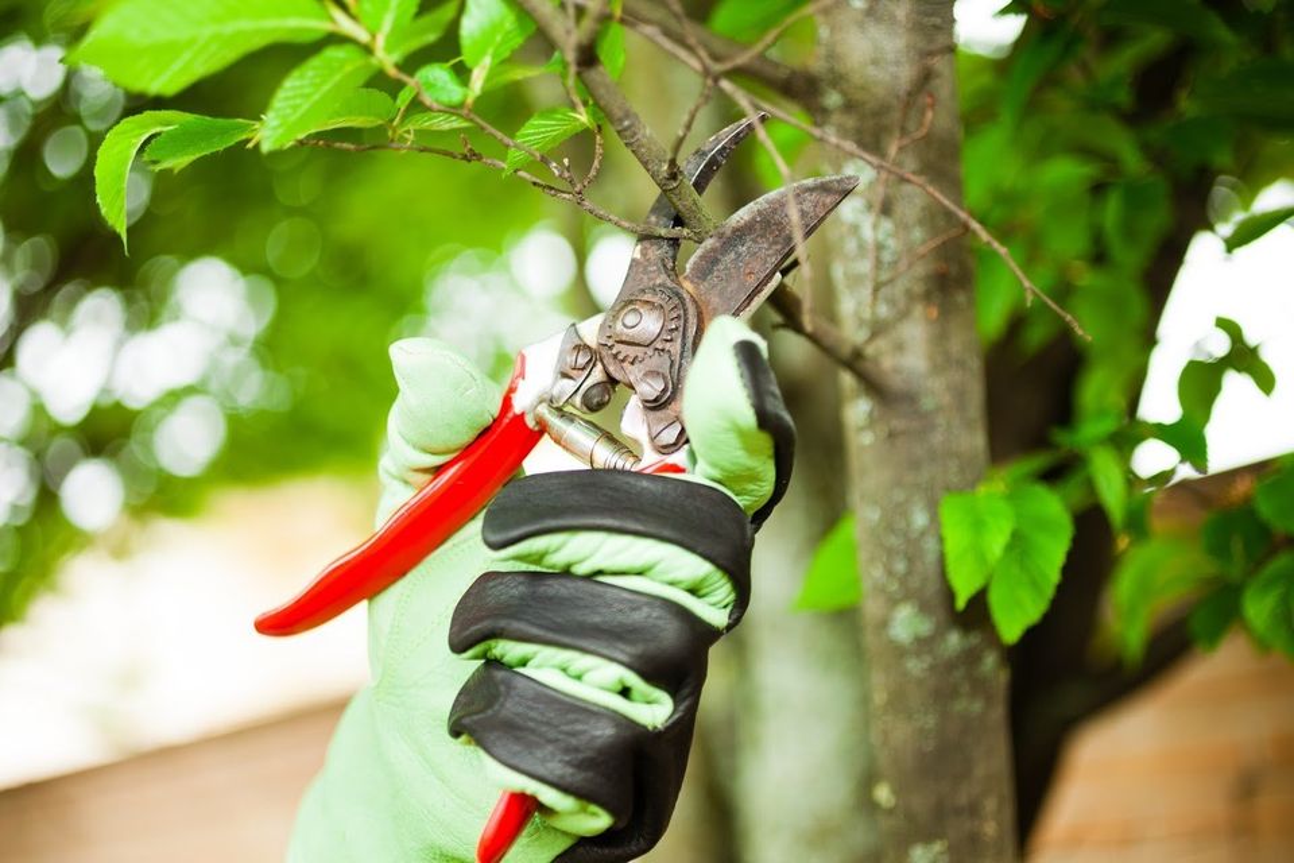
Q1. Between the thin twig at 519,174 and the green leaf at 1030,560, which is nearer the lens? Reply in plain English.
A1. The thin twig is in front.

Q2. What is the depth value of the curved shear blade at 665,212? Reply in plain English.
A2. 43.6 centimetres from the camera.

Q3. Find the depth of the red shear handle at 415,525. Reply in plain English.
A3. The depth is 47.1 centimetres.

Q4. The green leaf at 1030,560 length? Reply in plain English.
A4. Roughly 5.1 centimetres.

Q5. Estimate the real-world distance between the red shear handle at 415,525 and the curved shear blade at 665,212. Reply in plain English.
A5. Best guess: 11.5 centimetres.

